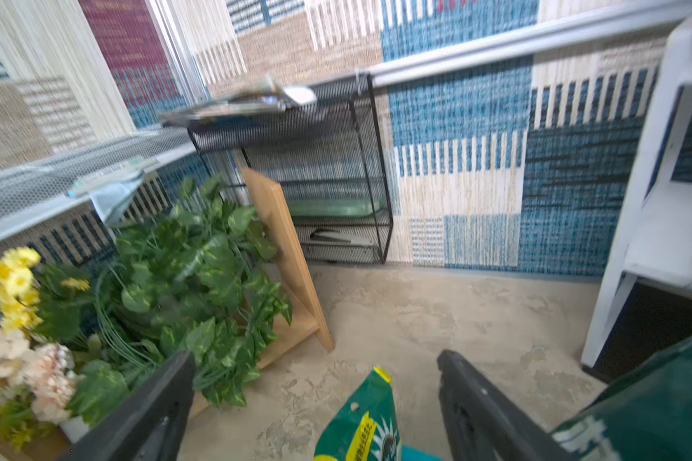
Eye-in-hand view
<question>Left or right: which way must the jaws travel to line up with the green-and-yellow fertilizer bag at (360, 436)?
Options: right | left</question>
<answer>right</answer>
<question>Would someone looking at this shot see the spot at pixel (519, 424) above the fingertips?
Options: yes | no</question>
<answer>no</answer>
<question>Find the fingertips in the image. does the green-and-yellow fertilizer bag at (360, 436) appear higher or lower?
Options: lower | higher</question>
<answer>lower</answer>
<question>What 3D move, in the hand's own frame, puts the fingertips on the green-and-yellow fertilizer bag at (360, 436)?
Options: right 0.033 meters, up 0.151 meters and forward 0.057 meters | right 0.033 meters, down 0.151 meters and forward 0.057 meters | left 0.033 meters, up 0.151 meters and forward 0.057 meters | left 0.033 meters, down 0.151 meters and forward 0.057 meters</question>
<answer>right 0.033 meters, down 0.151 meters and forward 0.057 meters</answer>
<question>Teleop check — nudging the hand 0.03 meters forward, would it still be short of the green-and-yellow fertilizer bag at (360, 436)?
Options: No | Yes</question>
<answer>Yes</answer>
